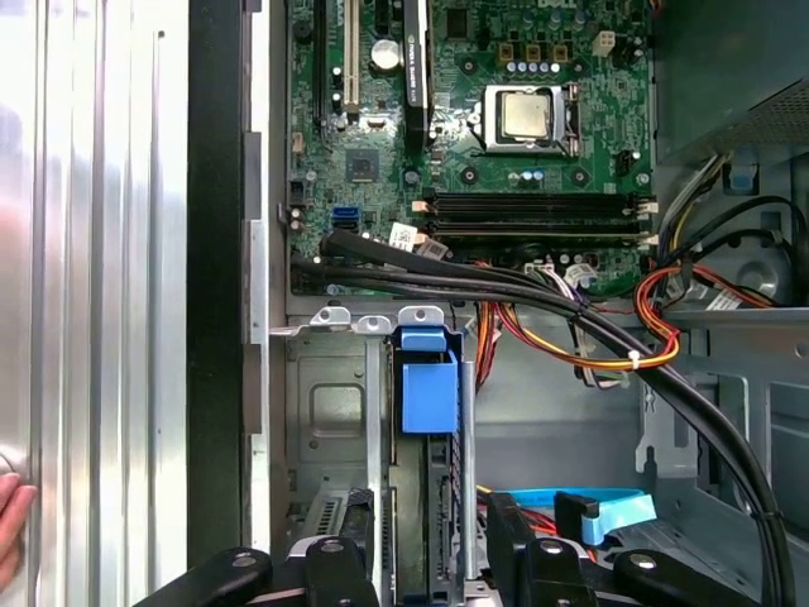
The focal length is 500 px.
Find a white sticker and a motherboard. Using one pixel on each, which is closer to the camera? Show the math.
White sticker: at (726, 300), depth ~ 29.7 cm
Motherboard: at (464, 129), depth ~ 33.3 cm
Compare the depths: 29.7 < 33.3
Closer to the camera: white sticker
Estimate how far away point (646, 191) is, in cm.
33.6
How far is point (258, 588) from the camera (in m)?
0.096
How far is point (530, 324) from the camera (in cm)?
34.8
